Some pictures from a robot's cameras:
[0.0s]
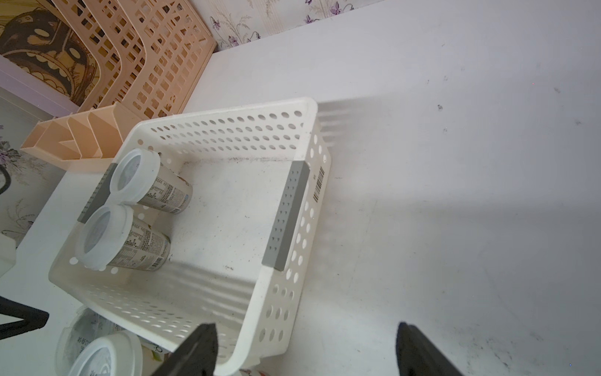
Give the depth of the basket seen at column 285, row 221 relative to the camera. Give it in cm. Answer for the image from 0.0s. Around 19.2 cm.
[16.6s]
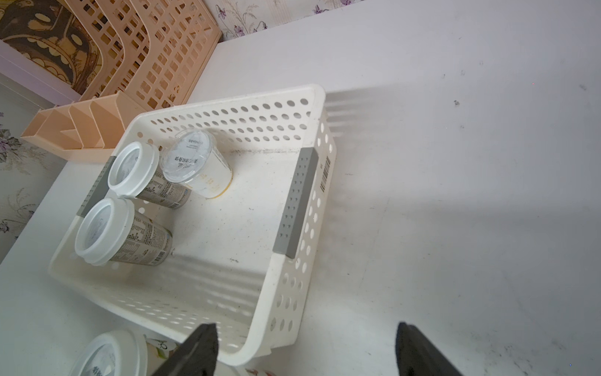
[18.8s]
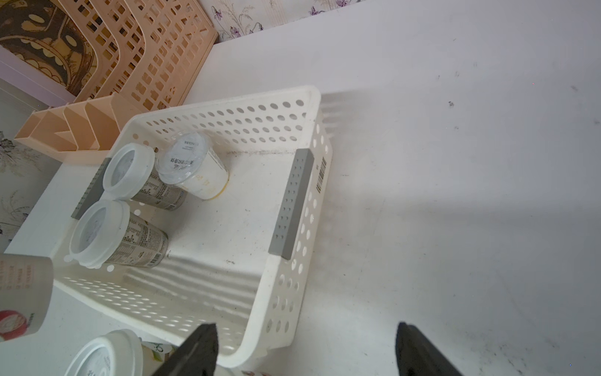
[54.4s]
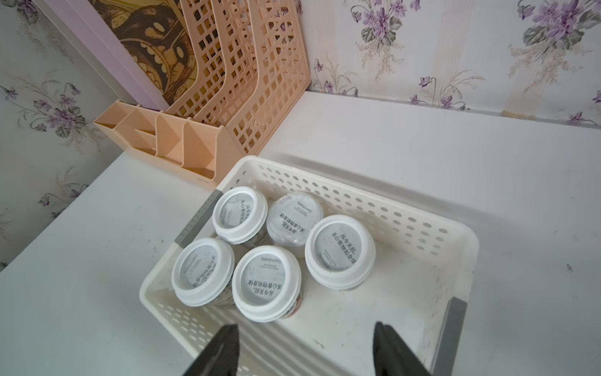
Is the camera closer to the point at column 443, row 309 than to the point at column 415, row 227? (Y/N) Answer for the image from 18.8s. Y
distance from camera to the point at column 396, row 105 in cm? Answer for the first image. Close to 29.2 cm.
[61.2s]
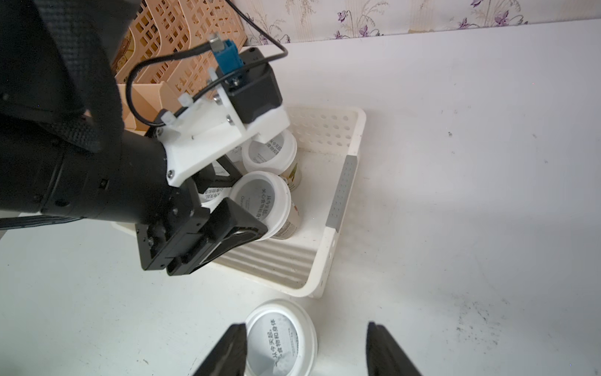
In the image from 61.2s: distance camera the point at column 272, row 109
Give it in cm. Roughly 17.3 cm.
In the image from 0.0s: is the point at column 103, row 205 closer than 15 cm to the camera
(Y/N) N
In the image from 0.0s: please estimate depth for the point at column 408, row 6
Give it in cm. Roughly 36.6 cm.
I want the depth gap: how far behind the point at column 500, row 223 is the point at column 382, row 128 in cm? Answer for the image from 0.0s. I'd say 8.8 cm.
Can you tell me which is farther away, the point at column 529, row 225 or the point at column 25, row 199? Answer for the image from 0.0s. The point at column 25, row 199 lies farther out.
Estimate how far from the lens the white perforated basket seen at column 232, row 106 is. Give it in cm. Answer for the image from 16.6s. 28.9 cm or so.
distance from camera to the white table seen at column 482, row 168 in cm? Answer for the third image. It's 21.9 cm away.
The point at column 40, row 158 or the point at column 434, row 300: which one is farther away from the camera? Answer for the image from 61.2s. The point at column 434, row 300.
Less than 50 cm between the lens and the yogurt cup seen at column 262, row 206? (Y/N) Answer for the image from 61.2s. Y
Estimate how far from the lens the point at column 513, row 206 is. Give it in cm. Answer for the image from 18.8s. Looks like 19.6 cm.
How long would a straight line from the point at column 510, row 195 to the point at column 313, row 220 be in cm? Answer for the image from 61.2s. It's about 23.1 cm.
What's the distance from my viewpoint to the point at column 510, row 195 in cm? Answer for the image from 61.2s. 28.4 cm, roughly.
